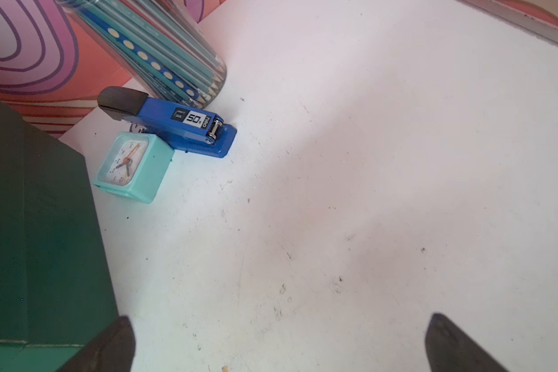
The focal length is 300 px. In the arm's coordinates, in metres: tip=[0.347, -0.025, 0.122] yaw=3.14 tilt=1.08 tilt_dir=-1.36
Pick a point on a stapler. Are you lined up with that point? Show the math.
Stapler: pixel (168, 119)
Spot straight below the gripper: (352, 351)
Error right in the picture ~ -0.142 m
Error up in the picture ~ 0.175 m
Picture right, in the arm's axes = (cos(yaw), sin(yaw)) = (cos(3.14), sin(3.14)) = (-1.000, 0.002)
Picture up, in the arm's axes = (-sin(yaw), cos(yaw)) = (-0.002, -1.000)
Move = error right * picture right + error up * picture up = -0.142 * (-1.000, 0.002) + 0.175 * (-0.002, -1.000) = (0.142, -0.175) m
Target = tip + move = (0.347, -0.025) + (0.142, -0.175) = (0.489, -0.200) m
Length of the move = sqrt(0.142**2 + (-0.175)**2) = 0.225 m
Lined up (within 0.02 m)? 0.225 >= 0.02, so no
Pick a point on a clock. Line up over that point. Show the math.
Clock: pixel (129, 165)
Spot straight below the gripper: (352, 351)
Error right in the picture ~ -0.193 m
Error up in the picture ~ 0.147 m
Picture right, in the arm's axes = (cos(yaw), sin(yaw)) = (cos(3.14), sin(3.14)) = (-1.000, 0.002)
Picture up, in the arm's axes = (-sin(yaw), cos(yaw)) = (-0.002, -1.000)
Move = error right * picture right + error up * picture up = -0.193 * (-1.000, 0.002) + 0.147 * (-0.002, -1.000) = (0.193, -0.147) m
Target = tip + move = (0.347, -0.025) + (0.193, -0.147) = (0.540, -0.172) m
Length of the move = sqrt(0.193**2 + (-0.147)**2) = 0.243 m
Lined up before the move (within 0.02 m)? 0.243 >= 0.02, so no
